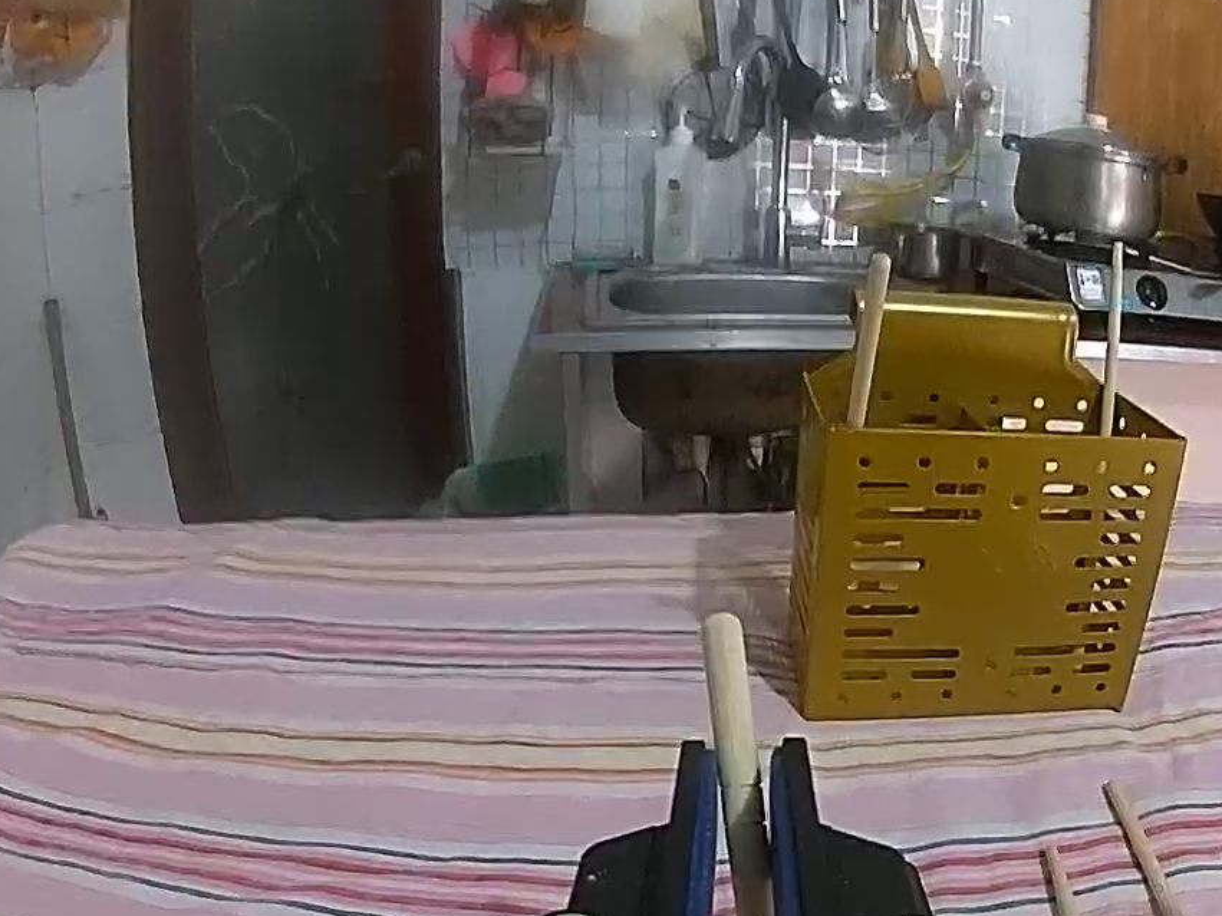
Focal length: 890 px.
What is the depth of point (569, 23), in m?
1.227
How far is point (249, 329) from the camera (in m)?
1.478
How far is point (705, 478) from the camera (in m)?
1.359
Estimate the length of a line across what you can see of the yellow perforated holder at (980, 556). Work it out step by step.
Physical size: about 18.6 cm
Edges: (970, 717), (1003, 299)
Size in the image = sqrt((1003 - 970)^2 + (717 - 299)^2) = 419 px
